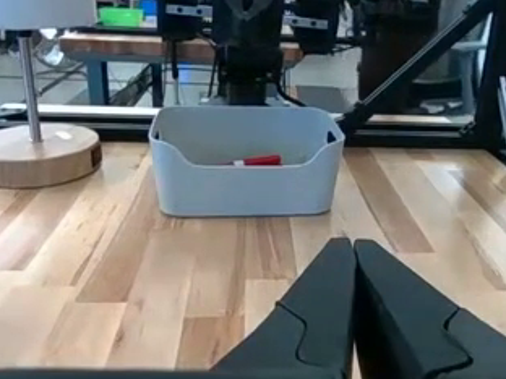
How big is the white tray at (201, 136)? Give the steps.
Real size: about 18.4 cm
Opposite edges: (154, 161), (339, 161)
Apparent size = 339 - 154 = 185 px
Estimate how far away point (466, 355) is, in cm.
6.2
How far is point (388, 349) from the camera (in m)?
0.077
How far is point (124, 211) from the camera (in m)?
0.533
